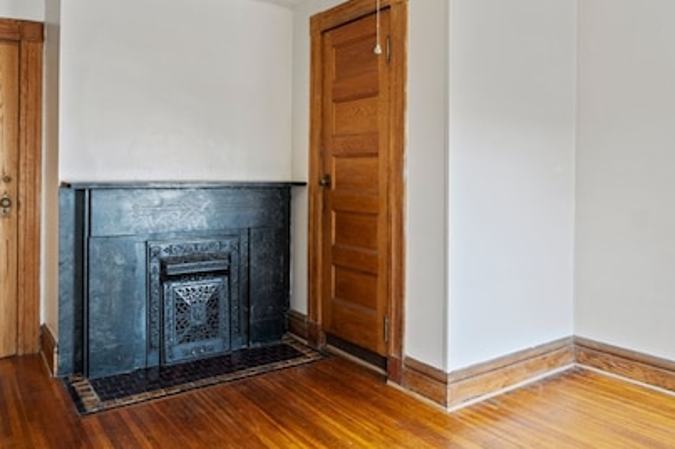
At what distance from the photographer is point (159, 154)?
11.6 ft

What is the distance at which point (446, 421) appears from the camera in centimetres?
274

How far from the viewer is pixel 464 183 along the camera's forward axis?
2918mm

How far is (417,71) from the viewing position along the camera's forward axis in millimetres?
2986

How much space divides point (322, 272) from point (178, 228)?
971 mm

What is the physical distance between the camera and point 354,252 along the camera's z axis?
3.52m

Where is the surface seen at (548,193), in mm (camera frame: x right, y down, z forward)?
(1258, -187, 3361)

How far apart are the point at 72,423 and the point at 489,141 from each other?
2.47m

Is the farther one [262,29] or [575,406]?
[262,29]

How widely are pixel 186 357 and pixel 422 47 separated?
231cm

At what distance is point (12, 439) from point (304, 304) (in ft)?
6.31

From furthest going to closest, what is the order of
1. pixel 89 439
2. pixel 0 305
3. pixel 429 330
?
1. pixel 0 305
2. pixel 429 330
3. pixel 89 439

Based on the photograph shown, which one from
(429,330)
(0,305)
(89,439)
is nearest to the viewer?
(89,439)

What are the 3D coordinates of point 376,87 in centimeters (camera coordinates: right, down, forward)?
(23, -80, 328)

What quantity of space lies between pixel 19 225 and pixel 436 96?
2.64 meters

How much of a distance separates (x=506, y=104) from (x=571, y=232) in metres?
0.99

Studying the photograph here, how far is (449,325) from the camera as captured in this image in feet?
9.51

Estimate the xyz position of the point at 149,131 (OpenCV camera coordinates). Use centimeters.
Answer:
(-116, -58, 350)

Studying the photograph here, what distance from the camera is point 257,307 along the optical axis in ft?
12.7

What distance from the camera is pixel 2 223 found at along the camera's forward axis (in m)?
3.51

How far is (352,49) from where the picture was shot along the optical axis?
11.3 ft

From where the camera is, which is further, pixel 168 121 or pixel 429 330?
pixel 168 121
